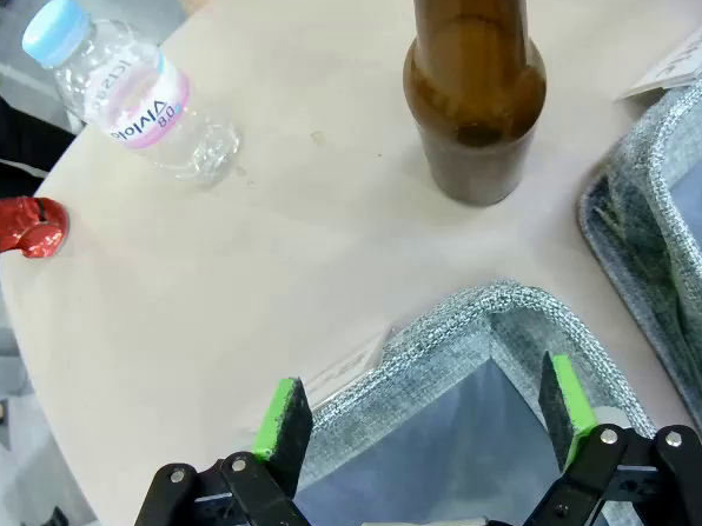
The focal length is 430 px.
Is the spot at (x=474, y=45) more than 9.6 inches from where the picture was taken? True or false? False.
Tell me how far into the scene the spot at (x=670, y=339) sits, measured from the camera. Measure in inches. The spot at (x=670, y=339) sits 7.3 inches from the camera.
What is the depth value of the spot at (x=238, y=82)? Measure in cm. The distance from the camera to the spot at (x=238, y=82) is 29.3 centimetres.
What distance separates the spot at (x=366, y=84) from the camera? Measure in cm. The spot at (x=366, y=84) lies at roughly 26.6 centimetres from the camera.
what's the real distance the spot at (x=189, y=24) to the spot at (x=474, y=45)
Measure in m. Measured in 3D, the distance from the spot at (x=189, y=24) to the spot at (x=474, y=45) is 0.309 metres.
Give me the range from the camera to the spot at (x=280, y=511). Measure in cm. Relative to the camera, the spot at (x=280, y=511) sits at a depth of 7.5 centimetres.
